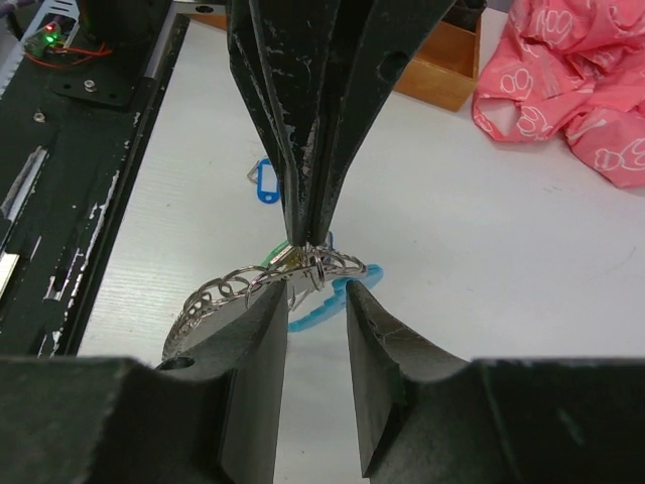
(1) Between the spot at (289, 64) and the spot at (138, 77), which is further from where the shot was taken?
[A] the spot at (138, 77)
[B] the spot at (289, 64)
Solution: A
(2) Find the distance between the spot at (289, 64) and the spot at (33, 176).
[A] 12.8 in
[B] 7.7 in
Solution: A
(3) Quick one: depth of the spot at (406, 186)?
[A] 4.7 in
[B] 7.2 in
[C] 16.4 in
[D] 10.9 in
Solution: C
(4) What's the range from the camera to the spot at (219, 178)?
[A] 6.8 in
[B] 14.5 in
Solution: B
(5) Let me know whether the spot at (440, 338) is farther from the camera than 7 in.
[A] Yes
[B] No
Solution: A
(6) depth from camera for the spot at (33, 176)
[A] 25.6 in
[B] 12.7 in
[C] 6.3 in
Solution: B
